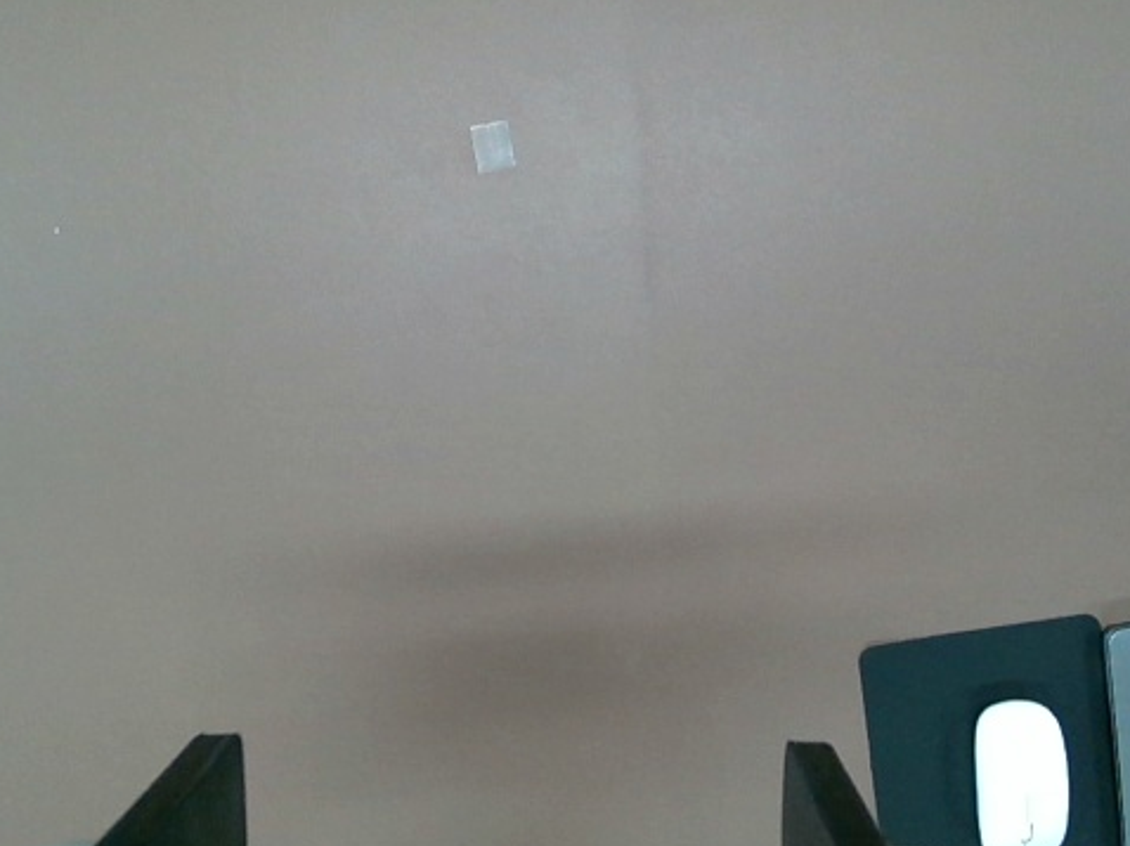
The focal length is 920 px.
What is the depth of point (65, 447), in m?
0.60
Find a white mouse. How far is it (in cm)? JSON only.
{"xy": [1022, 747], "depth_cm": 60.4}
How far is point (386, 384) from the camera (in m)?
0.60
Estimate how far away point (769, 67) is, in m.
0.57
